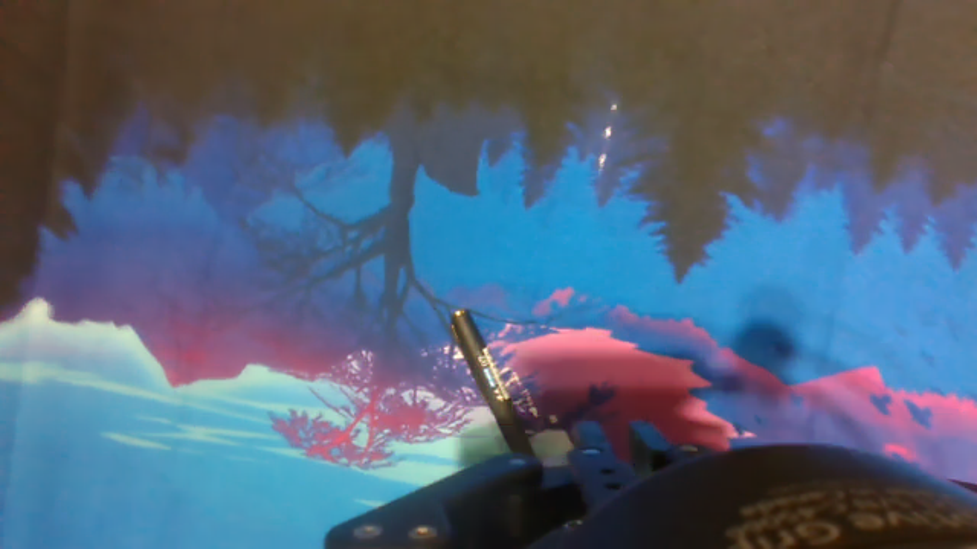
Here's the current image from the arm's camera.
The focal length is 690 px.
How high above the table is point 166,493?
About 0.0 inches
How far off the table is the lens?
About 14.8 inches
